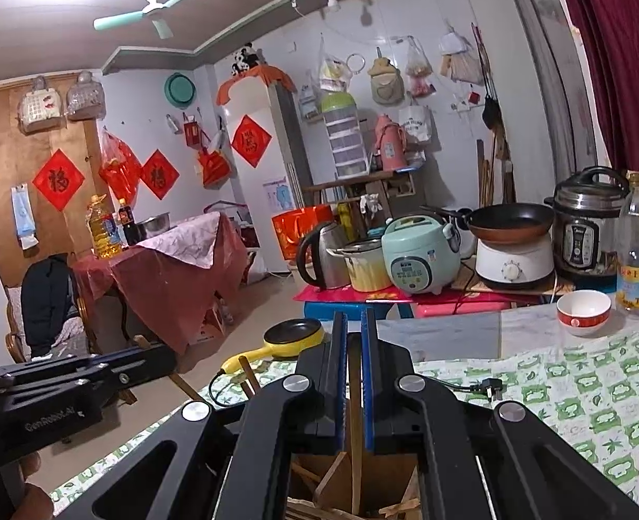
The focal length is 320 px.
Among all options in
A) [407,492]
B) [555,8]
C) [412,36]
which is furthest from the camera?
[412,36]

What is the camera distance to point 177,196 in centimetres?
271.5

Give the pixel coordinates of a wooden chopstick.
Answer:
[355,427]

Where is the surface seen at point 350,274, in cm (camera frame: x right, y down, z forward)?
(10.0, 4.6, 105.7)

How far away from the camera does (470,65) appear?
175.4 cm

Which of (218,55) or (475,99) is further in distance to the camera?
(218,55)

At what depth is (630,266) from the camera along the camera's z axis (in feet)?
1.329

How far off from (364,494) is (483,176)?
225.6 centimetres

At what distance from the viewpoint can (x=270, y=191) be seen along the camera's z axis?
101.74 inches

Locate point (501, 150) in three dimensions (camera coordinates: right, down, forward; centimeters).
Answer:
(123.1, -74.0, 183.9)

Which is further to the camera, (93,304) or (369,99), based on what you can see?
(369,99)

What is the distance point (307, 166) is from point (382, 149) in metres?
0.855

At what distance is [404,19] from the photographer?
183.5 cm

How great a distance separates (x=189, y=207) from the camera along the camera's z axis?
282.9 centimetres

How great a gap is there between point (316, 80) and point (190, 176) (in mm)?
1455

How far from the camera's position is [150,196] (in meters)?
2.463

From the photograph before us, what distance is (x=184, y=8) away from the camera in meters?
1.560

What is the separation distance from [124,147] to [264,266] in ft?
5.455
